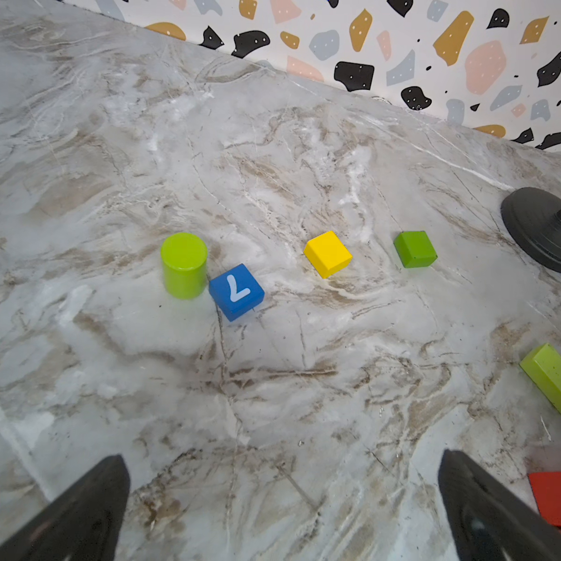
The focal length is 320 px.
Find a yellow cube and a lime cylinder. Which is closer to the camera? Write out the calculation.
Yellow cube: pixel (327, 254), depth ≈ 26.8 cm
Lime cylinder: pixel (184, 250), depth ≈ 20.9 cm
Comparison: 20.9 < 26.8
Closer: lime cylinder
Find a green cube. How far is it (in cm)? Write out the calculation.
Location: (414, 248)
Endpoints: (407, 231), (423, 266)
Span in the image = √((423 − 407)² + (266 − 231)²) = 38 px
Physical span ≈ 3.5 cm
Distance from the camera = focal length × physical span ÷ span in the image = 320 × 3.5 ÷ 38 = 29.5 cm
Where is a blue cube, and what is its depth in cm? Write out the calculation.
Location: (237, 293)
Endpoints: (217, 304), (254, 279)
Span in the image = √((254 − 217)² + (304 − 279)²) = 45 px
Physical span ≈ 3.2 cm
Distance from the camera = focal length × physical span ÷ span in the image = 320 × 3.2 ÷ 45 = 22.8 cm
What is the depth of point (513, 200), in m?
0.375
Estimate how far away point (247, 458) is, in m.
0.195
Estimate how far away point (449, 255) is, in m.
0.325
